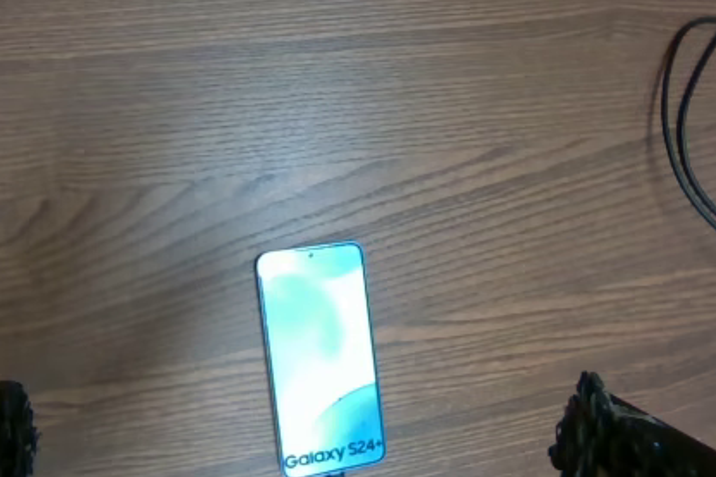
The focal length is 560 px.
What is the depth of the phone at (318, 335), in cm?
39.1
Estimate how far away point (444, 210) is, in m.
0.420
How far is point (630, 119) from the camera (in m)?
0.456
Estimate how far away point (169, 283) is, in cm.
37.7
